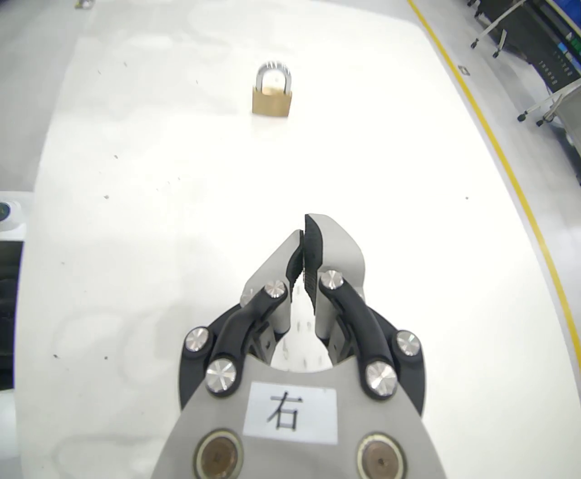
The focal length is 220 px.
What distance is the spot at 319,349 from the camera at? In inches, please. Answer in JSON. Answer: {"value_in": 7.6}
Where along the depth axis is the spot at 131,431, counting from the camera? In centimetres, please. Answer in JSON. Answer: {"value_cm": 14.7}
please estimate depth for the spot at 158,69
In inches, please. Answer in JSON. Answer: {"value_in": 10.6}
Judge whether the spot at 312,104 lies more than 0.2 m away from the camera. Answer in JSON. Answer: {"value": true}
